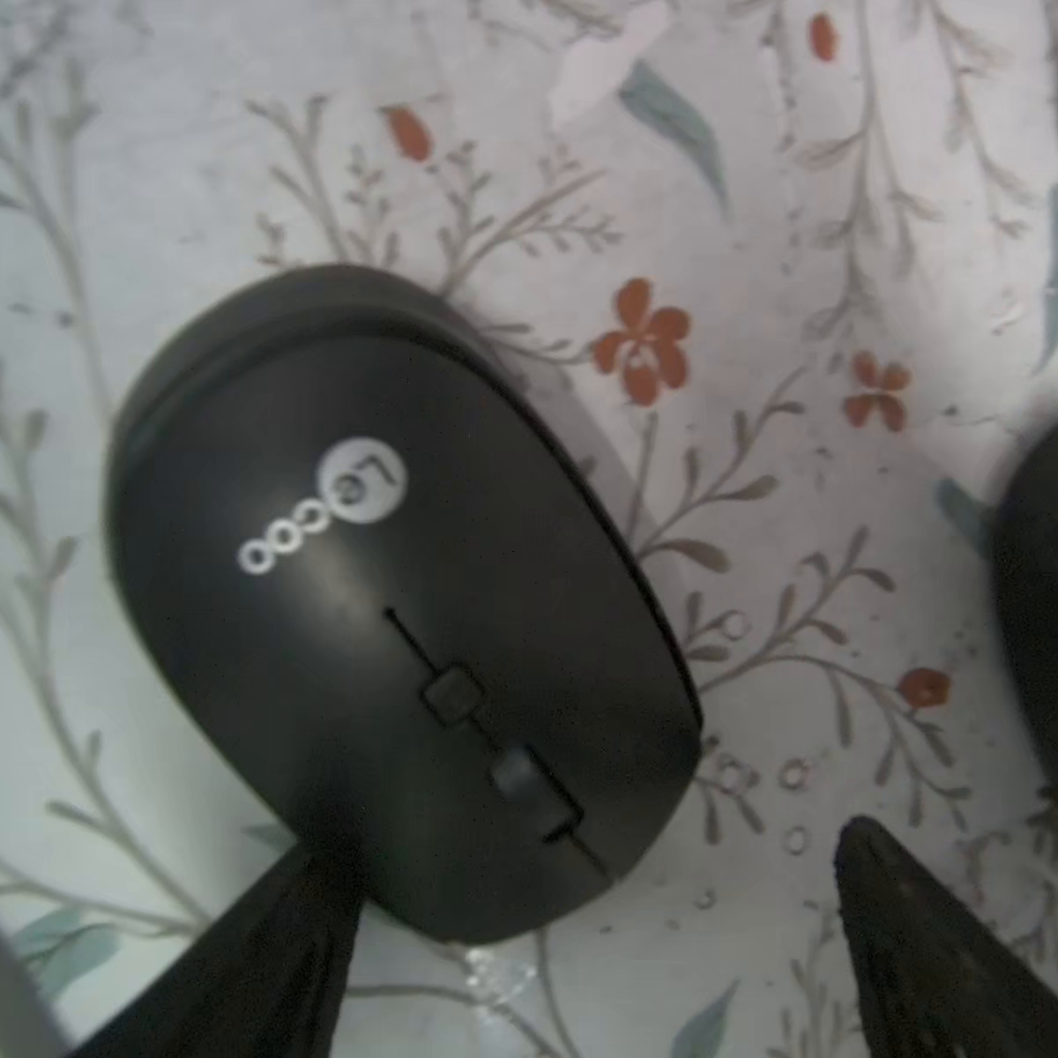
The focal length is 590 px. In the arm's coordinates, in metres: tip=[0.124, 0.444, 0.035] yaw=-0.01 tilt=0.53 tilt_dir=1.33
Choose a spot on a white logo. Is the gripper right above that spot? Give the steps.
White logo: at (364, 482)
Spot straight below the gripper: (602, 857)
Offset right in the picture ~ -0.033 m
Offset up in the picture ~ 0.054 m
Picture right, in the arm's axes = (cos(yaw), sin(yaw)) = (cos(-0.01), sin(-0.01)) = (1.000, -0.010)
Picture up, in the arm's axes = (-sin(yaw), cos(yaw)) = (0.010, 1.000)
Move = offset right * picture right + offset up * picture up = -0.033 * (1.000, -0.010) + 0.054 * (0.010, 1.000) = (-0.032, 0.054) m
Goal = tip + move = (0.124, 0.444) + (-0.032, 0.054) = (0.092, 0.498) m
Length of the move = sqrt((-0.032)**2 + 0.054**2) = 0.063 m
Lined up (within 0.02 m)? 0.063 >= 0.02, so no
